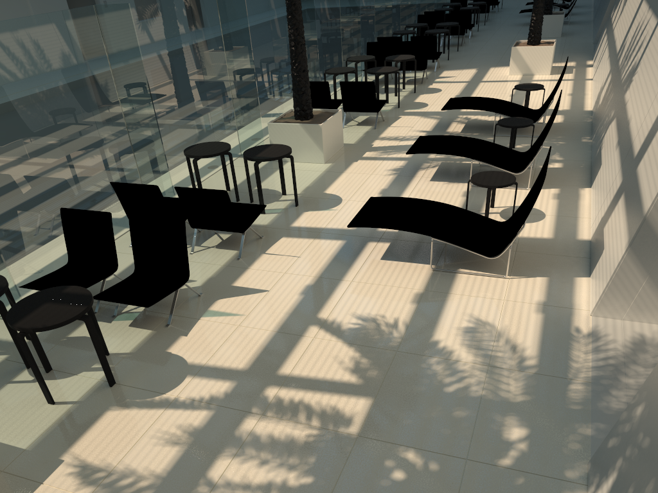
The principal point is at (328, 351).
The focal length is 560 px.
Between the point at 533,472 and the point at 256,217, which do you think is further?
the point at 256,217

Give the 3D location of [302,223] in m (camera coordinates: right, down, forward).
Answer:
(-0.35, -1.73, 7.61)

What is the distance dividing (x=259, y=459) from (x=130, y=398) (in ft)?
4.69

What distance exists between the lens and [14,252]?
243 inches

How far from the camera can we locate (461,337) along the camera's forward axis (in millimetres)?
5226

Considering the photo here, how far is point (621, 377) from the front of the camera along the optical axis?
4.63 meters

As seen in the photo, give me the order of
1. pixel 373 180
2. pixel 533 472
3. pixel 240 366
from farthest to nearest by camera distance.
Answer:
pixel 373 180 → pixel 240 366 → pixel 533 472

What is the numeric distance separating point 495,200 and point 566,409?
4.30 metres

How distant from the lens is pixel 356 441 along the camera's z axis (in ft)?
13.9

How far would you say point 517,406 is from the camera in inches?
175

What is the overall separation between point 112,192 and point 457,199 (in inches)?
185

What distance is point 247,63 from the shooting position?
9.28 metres

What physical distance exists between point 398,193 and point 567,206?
233 centimetres

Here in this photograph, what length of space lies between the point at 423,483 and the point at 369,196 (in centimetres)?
542

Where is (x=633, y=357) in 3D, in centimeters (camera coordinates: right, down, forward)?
(262, 6, 483)

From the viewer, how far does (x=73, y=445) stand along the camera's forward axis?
174 inches

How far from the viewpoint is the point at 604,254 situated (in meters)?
5.64

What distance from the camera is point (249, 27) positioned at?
9.88 metres

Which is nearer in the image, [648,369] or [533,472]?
[533,472]

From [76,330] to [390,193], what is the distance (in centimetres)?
480

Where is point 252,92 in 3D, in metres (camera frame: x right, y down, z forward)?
(-1.31, -4.40, 9.54)

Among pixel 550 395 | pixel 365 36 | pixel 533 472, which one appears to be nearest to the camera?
pixel 533 472

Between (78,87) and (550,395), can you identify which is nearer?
(550,395)
